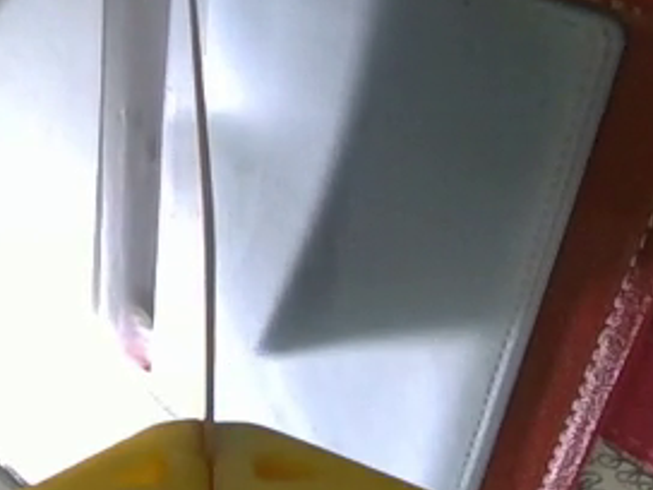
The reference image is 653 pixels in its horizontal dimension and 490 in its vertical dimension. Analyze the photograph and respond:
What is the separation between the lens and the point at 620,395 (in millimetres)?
130

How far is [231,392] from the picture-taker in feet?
0.551

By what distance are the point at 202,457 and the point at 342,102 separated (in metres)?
0.058

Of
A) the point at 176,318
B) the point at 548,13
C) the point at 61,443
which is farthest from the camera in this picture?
the point at 61,443

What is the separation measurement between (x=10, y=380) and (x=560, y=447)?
0.142 m

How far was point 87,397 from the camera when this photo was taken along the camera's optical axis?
0.690 feet

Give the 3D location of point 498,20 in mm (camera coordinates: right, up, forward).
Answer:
(20, 26, 111)

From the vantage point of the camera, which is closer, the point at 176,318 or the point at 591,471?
the point at 591,471

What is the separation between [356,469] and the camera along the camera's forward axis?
3.28 inches

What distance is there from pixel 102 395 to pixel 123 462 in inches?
5.09

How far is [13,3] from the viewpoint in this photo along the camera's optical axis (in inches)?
6.13

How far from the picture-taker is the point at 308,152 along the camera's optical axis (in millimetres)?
134

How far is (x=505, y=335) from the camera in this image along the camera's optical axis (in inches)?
5.06

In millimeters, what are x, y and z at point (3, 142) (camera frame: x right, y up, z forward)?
(-63, 20, 177)

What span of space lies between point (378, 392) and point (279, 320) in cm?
1.8

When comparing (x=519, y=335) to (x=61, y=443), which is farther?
(x=61, y=443)

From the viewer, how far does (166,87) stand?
0.482 feet

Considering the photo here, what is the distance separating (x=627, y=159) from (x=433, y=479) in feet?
0.201

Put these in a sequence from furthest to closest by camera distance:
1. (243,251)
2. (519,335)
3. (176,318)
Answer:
(176,318), (243,251), (519,335)

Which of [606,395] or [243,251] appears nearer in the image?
[606,395]

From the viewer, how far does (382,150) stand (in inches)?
4.94

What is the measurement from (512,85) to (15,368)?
155 mm

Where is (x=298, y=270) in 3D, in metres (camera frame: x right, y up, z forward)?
(-0.004, -0.004, 0.143)
